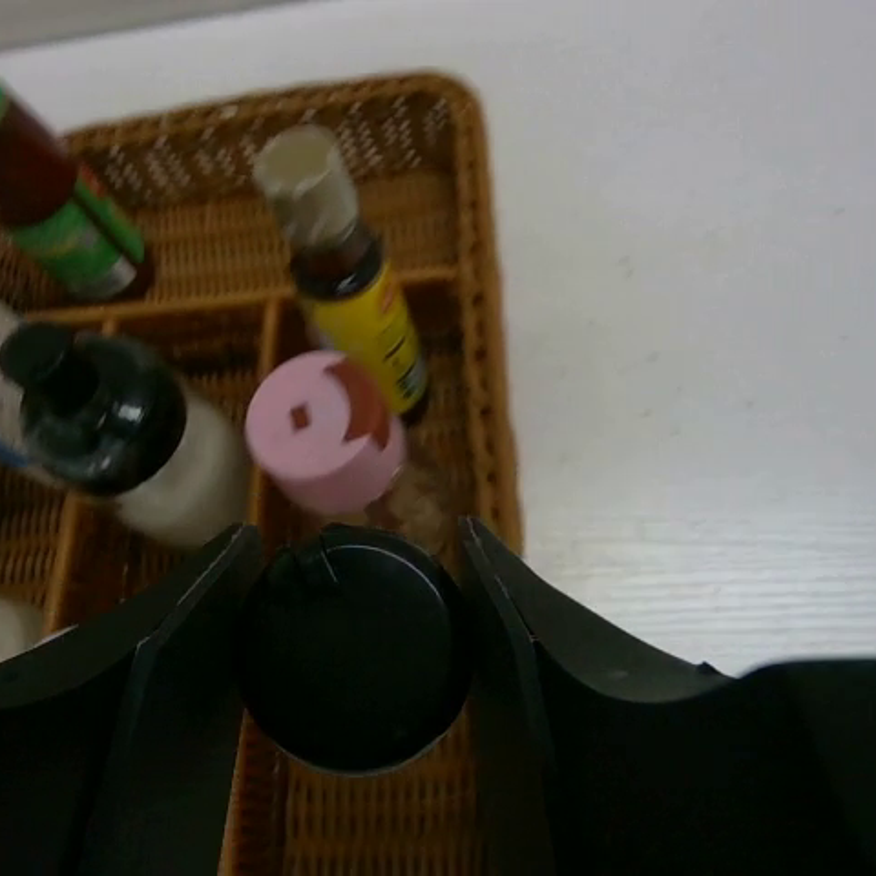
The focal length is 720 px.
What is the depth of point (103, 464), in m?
0.25
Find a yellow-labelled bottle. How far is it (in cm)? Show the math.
Location: (347, 287)
Endpoints: (300, 293), (386, 262)
Span in pixels = √((386 − 300)² + (293 − 262)²) = 91 px
Real span ≈ 3.3 cm
Depth = focal length × real span ÷ span in pixels = 720 × 3.3 ÷ 91 = 26.1 cm
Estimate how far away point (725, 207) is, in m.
0.37
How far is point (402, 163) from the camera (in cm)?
40.1
